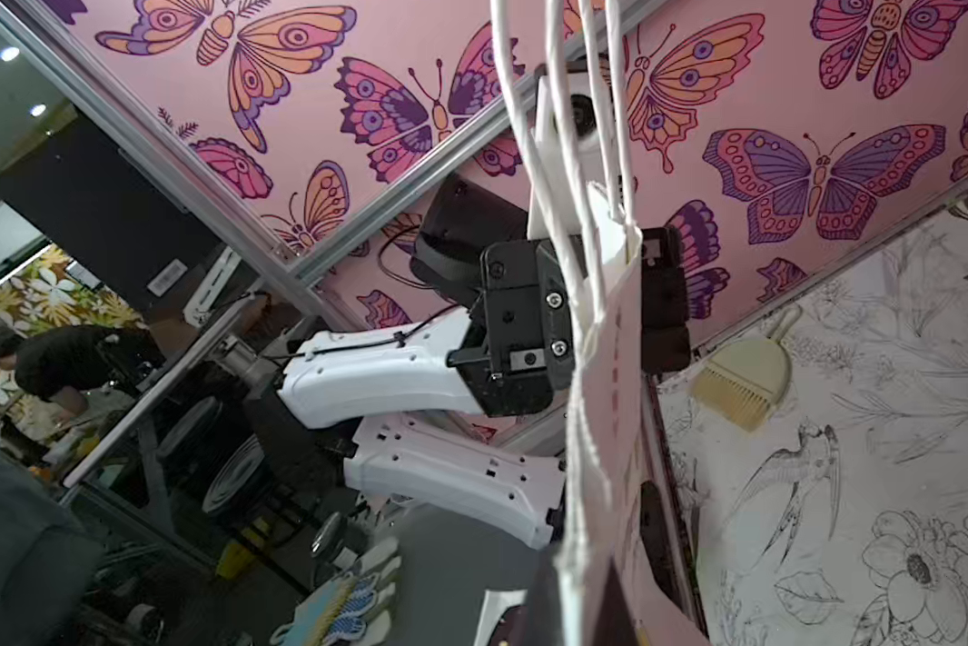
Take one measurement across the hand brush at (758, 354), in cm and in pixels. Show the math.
Physical size ≈ 14.8 cm
Endpoints: (722, 415), (786, 309)
Apparent size = sqrt((786 - 722)^2 + (415 - 309)^2) = 124 px
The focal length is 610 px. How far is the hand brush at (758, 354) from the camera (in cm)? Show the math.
Distance = focal length * physical size / apparent size = 610 * 14.8 / 124 = 72.8 cm
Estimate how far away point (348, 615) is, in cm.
83.5
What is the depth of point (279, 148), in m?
0.74
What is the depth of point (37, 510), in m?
2.15
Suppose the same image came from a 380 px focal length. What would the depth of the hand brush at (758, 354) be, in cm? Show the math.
Distance = focal length * physical size / apparent size = 380 * 14.8 / 124 = 45.4 cm
